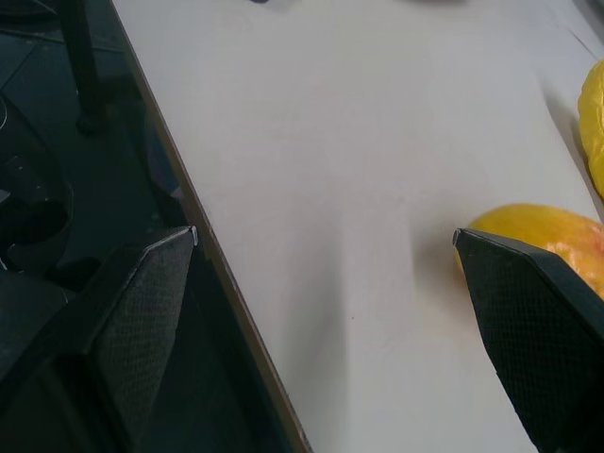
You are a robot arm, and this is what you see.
**Where along the depth axis is the mango located at <538, 227>, counting from the camera in cm?**
15.8 cm, roughly.

**So how far away from us is pixel <252, 237> in this picture in cm?**
About 15.7 cm.

**I'm trying to tell which is farther from the camera, pixel <234, 20> or pixel <508, 274>.**
Pixel <234, 20> lies farther out.

**Quick one: depth of pixel <581, 347> in cm?**
Maybe 5.8 cm.

**What's the camera's distance to pixel <357, 375> in cm?**
I'd say 14.3 cm.

